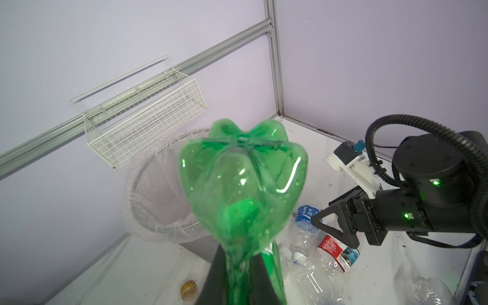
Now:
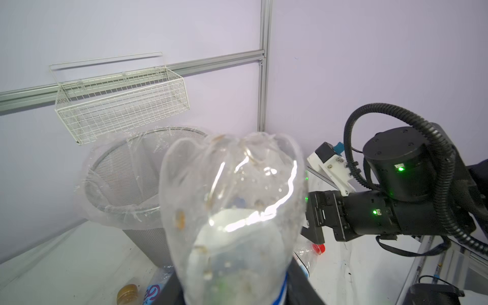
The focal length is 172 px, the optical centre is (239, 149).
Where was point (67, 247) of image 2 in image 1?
[128, 254]
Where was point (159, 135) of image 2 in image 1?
[183, 141]
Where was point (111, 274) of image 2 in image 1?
[170, 273]
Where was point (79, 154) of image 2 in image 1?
[116, 173]
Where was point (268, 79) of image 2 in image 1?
[280, 51]
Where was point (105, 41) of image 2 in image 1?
[111, 60]
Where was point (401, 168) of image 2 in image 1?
moved
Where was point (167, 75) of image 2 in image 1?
[176, 77]
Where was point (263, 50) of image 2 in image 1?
[270, 19]
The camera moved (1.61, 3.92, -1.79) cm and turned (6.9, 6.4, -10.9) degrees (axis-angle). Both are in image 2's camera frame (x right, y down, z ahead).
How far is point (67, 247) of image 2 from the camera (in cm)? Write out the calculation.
In image 1: (128, 254)
Lens distortion: small, but non-square pixels can throw off triangulation
Depth by eye ≈ 51.6 cm
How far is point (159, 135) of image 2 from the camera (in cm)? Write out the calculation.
In image 1: (183, 141)
Lens distortion: small
Corrected for the turn = (183, 141) rotated by (-6.9, -6.4, 10.9) degrees = (162, 149)
Shift in y = 149 − 135 = 14 px
Pixels from centre = 149 − 149 = 0 px
Depth = (focal length × move down − pixels from centre × move ahead) / shift = (172 × 3.92 − 0 × (-1.79)) / 14 = (674.24 − 0) / 14 = 674.24 / 14 = 48.2 cm
